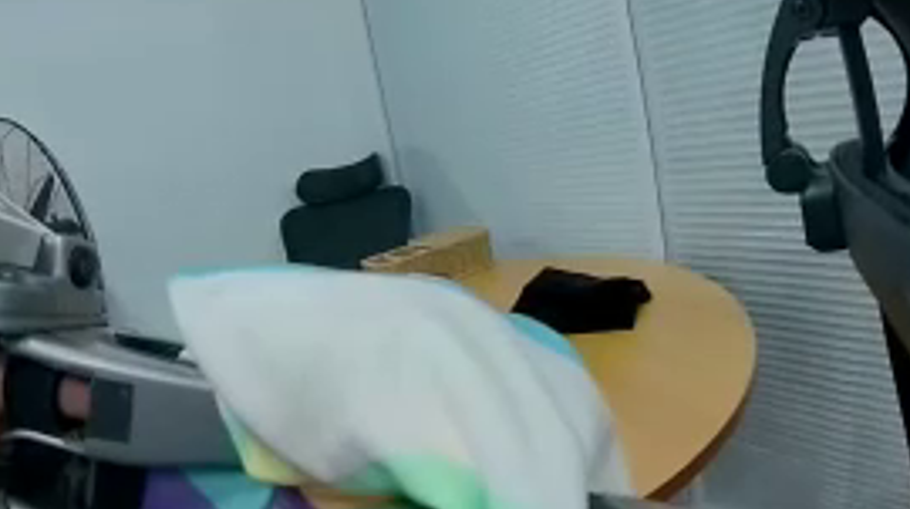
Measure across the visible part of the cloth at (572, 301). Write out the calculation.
Actual size ≈ 18.3 cm
Edge pixels: (522, 295), (635, 310)
Size in the image = √((635 - 522)² + (310 - 295)²) = 114 px
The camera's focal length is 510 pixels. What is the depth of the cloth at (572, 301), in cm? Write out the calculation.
Depth = focal length · actual size / size in the image = 510 · 18.3 / 114 = 81.9 cm
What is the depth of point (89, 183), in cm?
131.3
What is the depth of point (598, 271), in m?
1.036
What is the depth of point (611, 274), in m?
1.008
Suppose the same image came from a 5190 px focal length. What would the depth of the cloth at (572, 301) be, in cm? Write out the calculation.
Depth = focal length · actual size / size in the image = 5190 · 18.3 / 114 = 833.1 cm
